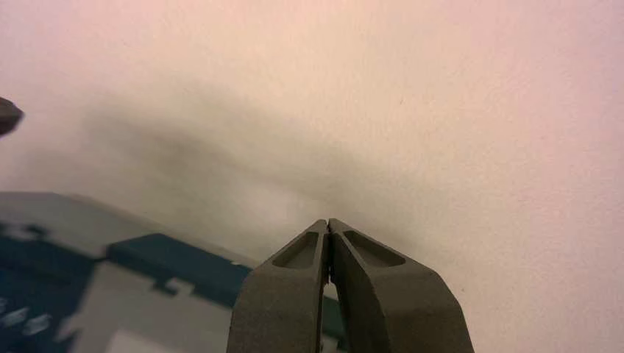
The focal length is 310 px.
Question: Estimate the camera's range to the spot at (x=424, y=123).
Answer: About 28.9 centimetres.

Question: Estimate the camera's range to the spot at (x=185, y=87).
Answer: About 29.1 centimetres.

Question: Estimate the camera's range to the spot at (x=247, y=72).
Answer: About 29.2 centimetres.

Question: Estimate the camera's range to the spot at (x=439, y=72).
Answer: About 29.3 centimetres.

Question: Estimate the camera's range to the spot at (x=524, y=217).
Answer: About 28.3 centimetres.

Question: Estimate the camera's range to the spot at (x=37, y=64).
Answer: About 29.3 centimetres.

